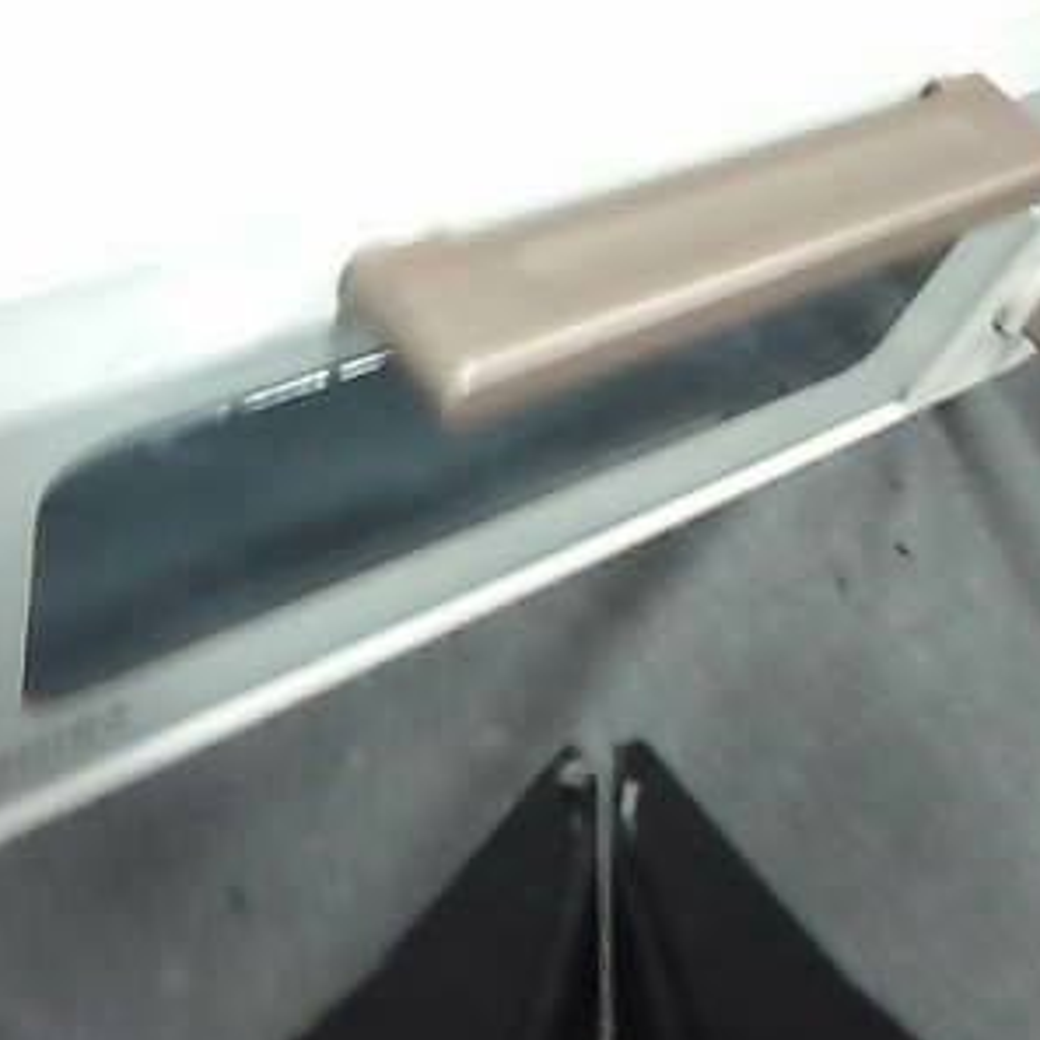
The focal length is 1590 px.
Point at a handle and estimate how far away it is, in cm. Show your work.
Position in the image: (709, 246)
Opposite edges: (686, 170), (732, 325)
Apparent size = sqrt((732 - 686)**2 + (325 - 170)**2) = 162 px
Physical size ~ 2.6 cm
Distance from the camera = focal length * physical size / apparent size = 1590 * 2.6 / 162 = 25.5 cm
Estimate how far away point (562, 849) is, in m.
0.099
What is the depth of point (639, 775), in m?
0.110
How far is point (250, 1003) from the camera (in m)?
0.343
